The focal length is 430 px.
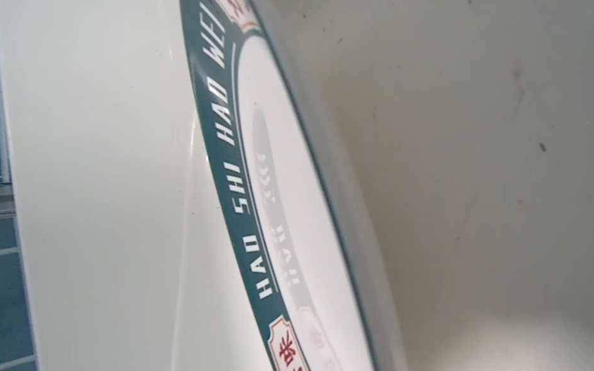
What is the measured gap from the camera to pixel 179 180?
0.241m

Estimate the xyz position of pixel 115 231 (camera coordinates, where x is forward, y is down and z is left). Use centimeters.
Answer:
(23.7, 2.2, 8.3)

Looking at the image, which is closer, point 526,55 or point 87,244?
point 526,55

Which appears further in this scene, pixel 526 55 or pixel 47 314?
pixel 47 314

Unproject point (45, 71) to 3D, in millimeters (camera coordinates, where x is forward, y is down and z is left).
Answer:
(204, -43, 96)

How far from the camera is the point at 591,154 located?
7.7 centimetres

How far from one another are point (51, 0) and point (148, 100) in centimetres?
5.2

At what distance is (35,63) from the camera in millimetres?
201

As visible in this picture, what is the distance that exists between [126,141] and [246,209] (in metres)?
0.072

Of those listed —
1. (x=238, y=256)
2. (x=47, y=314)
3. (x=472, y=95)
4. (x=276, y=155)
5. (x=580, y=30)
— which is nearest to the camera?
(x=580, y=30)

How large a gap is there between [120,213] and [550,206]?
0.204 meters

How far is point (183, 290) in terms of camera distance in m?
0.249

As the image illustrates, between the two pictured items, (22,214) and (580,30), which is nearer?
(580,30)

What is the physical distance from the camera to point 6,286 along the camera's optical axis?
628 mm

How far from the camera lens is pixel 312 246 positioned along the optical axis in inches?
6.20

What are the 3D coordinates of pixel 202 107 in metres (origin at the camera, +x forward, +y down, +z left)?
(0.191, -0.029, 0.035)

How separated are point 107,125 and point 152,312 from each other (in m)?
0.091

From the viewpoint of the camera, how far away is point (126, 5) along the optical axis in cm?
18.5

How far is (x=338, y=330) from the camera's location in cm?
14.9

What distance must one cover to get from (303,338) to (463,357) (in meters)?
0.080

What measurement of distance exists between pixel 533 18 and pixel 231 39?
0.095 meters

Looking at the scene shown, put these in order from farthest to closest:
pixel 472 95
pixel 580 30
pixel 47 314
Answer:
pixel 47 314, pixel 472 95, pixel 580 30

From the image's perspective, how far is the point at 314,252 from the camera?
157 millimetres
